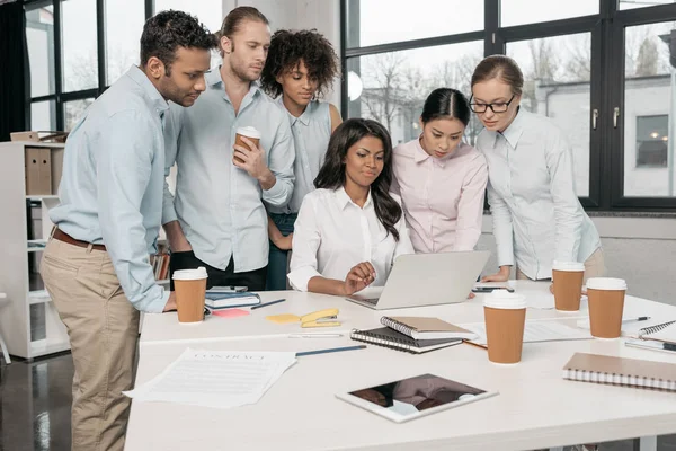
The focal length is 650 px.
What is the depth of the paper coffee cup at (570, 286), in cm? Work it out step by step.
Opposite edges: (568, 261), (566, 311)
True size across the view ≈ 13.7 cm
Size in the image = √((568 − 566)² + (311 − 261)²) = 50 px
Distance from the camera = focal length × true size ÷ size in the image = 650 × 13.7 ÷ 50 = 178.1 cm
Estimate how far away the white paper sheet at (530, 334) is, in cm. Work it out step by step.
Opposite edges: (468, 340), (590, 334)
True size across the view ≈ 28.1 cm
Size in the image = √((590 − 468)² + (340 − 334)²) = 122 px
Distance from the camera = focal length × true size ÷ size in the image = 650 × 28.1 ÷ 122 = 149.7 cm
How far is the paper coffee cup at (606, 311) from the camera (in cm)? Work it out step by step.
Opposite edges: (606, 277), (606, 338)
True size across the view ≈ 13.7 cm
Size in the image = 338 − 277 = 61 px
Distance from the camera = focal length × true size ÷ size in the image = 650 × 13.7 ÷ 61 = 146.0 cm
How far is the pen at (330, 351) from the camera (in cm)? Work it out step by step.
Opposite edges: (294, 354), (366, 346)
True size across the view ≈ 15.1 cm
Size in the image = √((366 − 294)² + (354 − 346)²) = 72 px
Distance from the camera = focal length × true size ÷ size in the image = 650 × 15.1 ÷ 72 = 136.3 cm
